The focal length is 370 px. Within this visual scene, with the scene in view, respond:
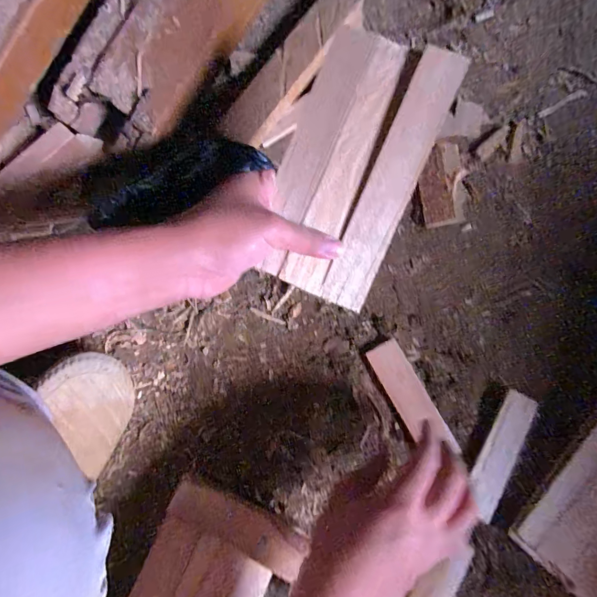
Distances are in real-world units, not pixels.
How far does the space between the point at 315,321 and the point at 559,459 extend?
290 mm

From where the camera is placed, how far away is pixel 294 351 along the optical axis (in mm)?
419

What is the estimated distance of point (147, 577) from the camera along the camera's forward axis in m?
0.343

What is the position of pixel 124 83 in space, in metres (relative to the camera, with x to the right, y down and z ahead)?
(-0.190, -0.235, 0.410)

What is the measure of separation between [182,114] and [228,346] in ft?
0.848

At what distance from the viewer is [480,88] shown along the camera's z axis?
489 mm

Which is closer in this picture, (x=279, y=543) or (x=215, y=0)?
(x=279, y=543)

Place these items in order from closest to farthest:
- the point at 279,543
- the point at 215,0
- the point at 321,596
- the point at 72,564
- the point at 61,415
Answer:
the point at 72,564, the point at 321,596, the point at 61,415, the point at 279,543, the point at 215,0

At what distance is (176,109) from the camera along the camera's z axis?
0.408 m

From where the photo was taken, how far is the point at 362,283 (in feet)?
1.028

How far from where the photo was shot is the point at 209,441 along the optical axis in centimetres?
39.4

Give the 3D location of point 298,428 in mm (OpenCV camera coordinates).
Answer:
(0, 141, 402)

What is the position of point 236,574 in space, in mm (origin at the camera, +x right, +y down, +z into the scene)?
(-58, 259, 345)

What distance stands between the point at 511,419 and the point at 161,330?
0.391 metres

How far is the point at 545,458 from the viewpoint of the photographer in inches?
15.19

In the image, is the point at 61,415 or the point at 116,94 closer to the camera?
the point at 61,415

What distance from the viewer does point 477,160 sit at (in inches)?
18.53

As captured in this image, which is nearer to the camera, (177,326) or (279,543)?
(279,543)

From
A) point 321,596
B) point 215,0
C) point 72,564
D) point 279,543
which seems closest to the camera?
point 72,564

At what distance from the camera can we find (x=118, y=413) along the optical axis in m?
0.359

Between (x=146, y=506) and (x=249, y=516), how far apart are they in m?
0.106

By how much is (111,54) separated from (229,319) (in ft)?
1.049

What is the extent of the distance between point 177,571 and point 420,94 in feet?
1.559
